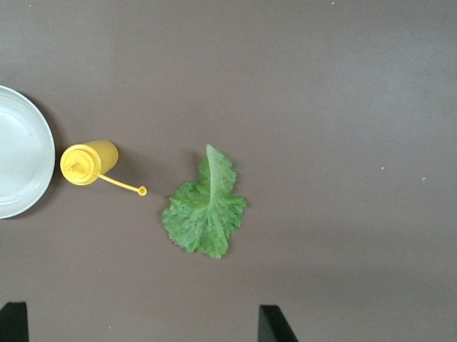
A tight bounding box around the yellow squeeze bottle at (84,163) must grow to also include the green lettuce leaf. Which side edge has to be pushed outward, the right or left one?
Right.
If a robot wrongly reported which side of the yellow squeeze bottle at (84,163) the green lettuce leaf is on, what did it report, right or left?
Left.
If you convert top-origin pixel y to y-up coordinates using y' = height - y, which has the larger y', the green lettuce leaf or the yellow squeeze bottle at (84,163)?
The yellow squeeze bottle.
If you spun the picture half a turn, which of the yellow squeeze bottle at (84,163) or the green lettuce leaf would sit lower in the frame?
The yellow squeeze bottle.
